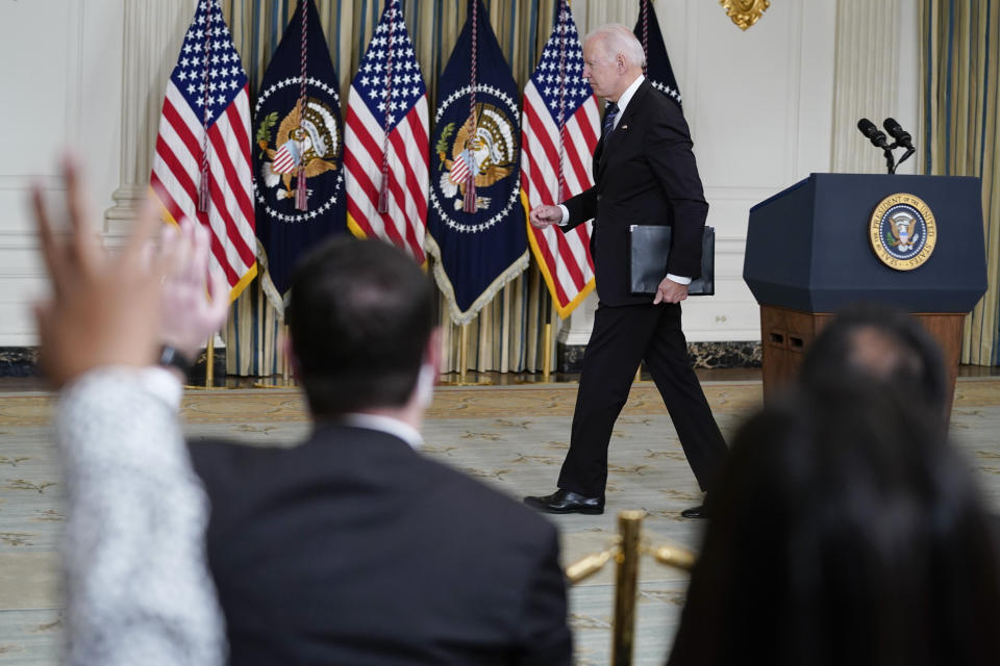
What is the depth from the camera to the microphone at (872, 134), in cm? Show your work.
Opposite edges: (859, 119), (885, 146)
True size parallel to the image plane ~ 13.1 cm
Apparent size = sqrt((885 - 859)**2 + (146 - 119)**2) = 37 px
Focal length ~ 2480 px
Depth = focal length * true size / apparent size = 2480 * 13.1 / 37 = 878.1 cm
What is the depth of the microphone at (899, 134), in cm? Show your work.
Opposite edges: (884, 120), (915, 149)
True size parallel to the image plane ~ 14.6 cm
Apparent size = sqrt((915 - 884)**2 + (149 - 120)**2) = 42 px
Depth = focal length * true size / apparent size = 2480 * 14.6 / 42 = 862.1 cm
